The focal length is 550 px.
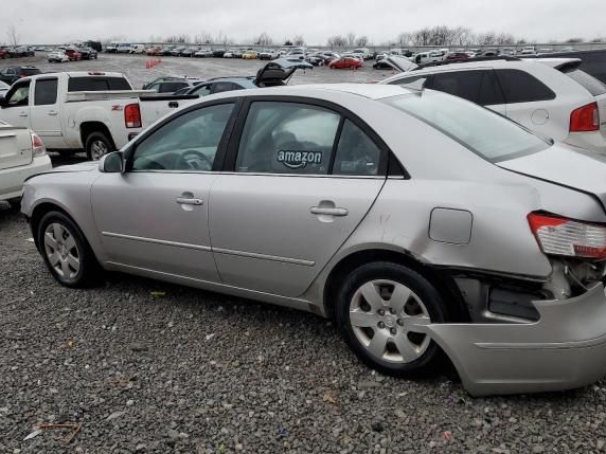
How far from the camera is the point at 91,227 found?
13.7 feet

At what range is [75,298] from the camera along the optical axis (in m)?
4.29

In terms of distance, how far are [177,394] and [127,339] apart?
2.75ft

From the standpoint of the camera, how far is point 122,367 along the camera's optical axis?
3.26 m

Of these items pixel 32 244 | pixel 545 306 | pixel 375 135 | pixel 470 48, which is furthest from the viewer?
pixel 470 48

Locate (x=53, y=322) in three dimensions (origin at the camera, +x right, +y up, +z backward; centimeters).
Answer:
(-179, -68, -391)

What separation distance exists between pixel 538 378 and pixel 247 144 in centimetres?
212

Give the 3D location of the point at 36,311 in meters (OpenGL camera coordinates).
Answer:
(-2.00, -0.64, -4.09)

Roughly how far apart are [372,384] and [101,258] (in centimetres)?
242

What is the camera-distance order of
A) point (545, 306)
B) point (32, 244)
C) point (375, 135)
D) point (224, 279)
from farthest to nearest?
point (32, 244), point (224, 279), point (375, 135), point (545, 306)

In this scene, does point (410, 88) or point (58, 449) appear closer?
point (58, 449)

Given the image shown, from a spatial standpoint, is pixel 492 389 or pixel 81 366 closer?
pixel 492 389

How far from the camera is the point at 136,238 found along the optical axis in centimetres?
391

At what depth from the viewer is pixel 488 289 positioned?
2.56m

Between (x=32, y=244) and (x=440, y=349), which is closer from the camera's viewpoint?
(x=440, y=349)

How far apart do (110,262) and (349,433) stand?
8.08ft

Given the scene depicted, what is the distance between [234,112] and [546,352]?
7.55 ft

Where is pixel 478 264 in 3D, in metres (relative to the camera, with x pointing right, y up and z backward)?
(0.81, -0.17, -2.52)

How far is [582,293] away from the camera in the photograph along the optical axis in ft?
8.05

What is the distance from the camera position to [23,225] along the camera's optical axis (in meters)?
6.72

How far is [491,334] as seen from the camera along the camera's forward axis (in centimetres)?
254

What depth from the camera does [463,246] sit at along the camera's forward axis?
2555 mm

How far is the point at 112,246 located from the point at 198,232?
95cm
